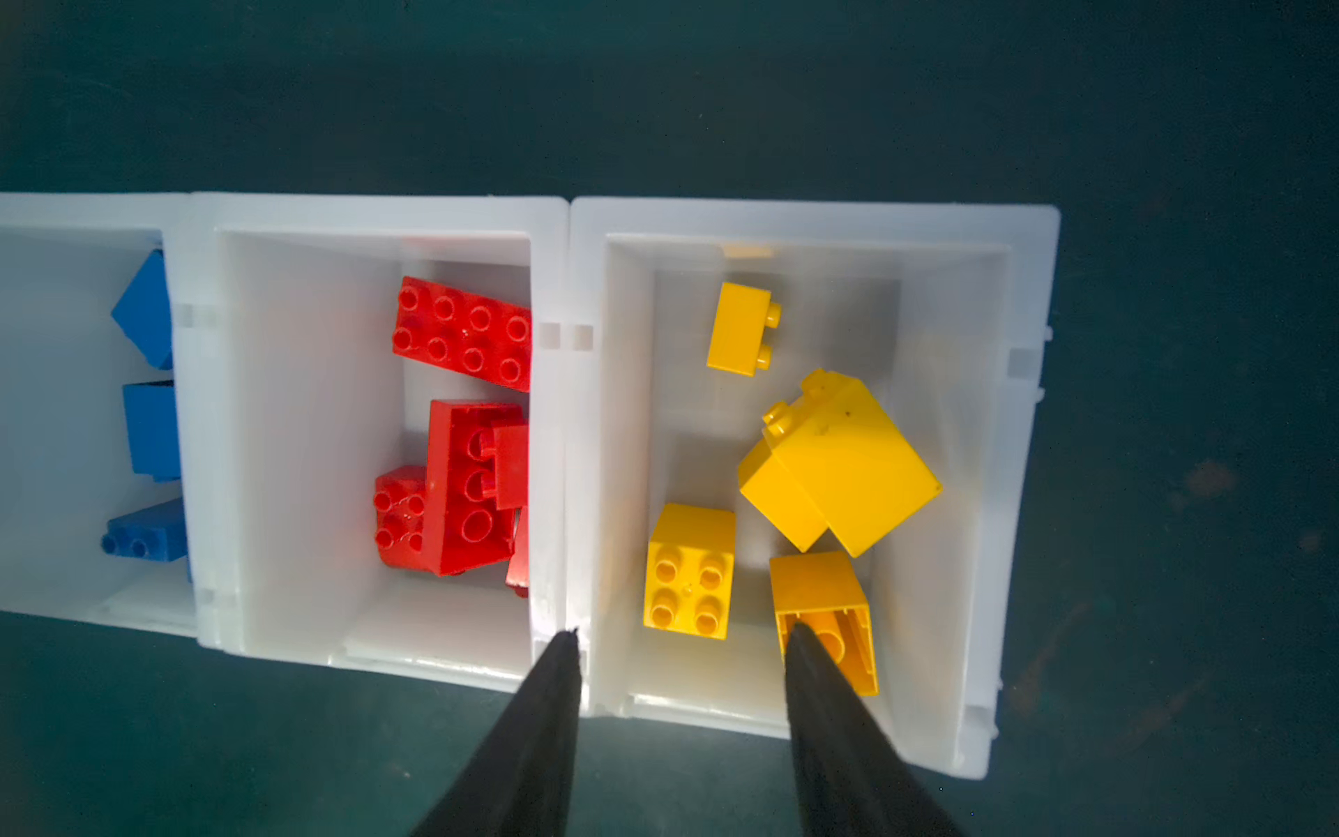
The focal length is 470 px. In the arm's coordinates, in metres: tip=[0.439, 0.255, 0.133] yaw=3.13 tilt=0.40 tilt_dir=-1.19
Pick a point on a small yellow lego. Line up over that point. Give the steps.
Small yellow lego: pixel (690, 553)
Going straight down, the gripper lands at: (707, 490)
Gap right in the image ≈ -0.003 m
Gap up in the image ≈ -0.010 m
Image right, in the arm's axes = (cos(yaw), sin(yaw)) = (cos(3.13), sin(3.13)) = (-1.000, 0.012)
Image up, in the arm's axes = (-sin(yaw), cos(yaw)) = (-0.012, -1.000)
Move = gap right · image right + gap up · image up = -0.003 · (-1.000, 0.012) + (-0.010) · (-0.012, -1.000) = (0.003, 0.010) m
Goal = tip + move = (0.439, 0.255) + (0.003, 0.010) = (0.442, 0.265) m
Length of the move = √(0.003² + 0.010²) = 0.010 m
Lined up before the move (within 0.02 m)? 0.010 < 0.02, so yes
